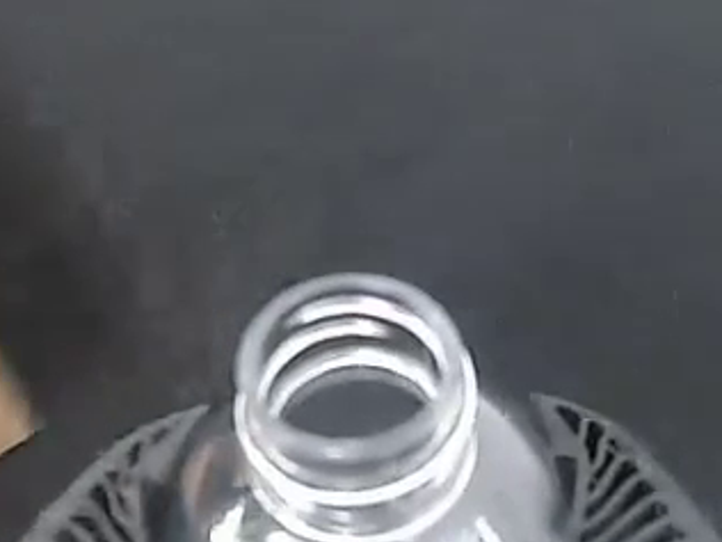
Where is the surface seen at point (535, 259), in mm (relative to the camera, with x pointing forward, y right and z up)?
(228, 39, 3)

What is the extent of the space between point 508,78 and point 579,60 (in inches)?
0.75

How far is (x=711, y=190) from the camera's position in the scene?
238 mm

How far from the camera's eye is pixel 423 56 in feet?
0.835

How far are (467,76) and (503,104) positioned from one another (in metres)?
0.012

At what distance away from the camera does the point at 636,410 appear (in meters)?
0.212

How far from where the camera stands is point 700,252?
230 mm

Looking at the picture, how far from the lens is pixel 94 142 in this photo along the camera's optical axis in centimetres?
24.1

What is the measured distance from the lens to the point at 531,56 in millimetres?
255

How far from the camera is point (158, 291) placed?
22.3cm

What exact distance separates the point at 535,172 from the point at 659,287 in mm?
39

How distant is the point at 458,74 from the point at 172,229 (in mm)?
79

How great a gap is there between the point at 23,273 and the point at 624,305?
129mm

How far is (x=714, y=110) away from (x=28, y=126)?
162 mm

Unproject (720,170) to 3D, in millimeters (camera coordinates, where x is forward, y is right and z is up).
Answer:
(241, 85, 24)

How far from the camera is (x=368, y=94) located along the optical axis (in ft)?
0.815

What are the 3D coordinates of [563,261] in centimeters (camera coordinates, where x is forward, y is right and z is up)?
(22.8, 4.5, 0.2)

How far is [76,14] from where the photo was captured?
10.17 inches
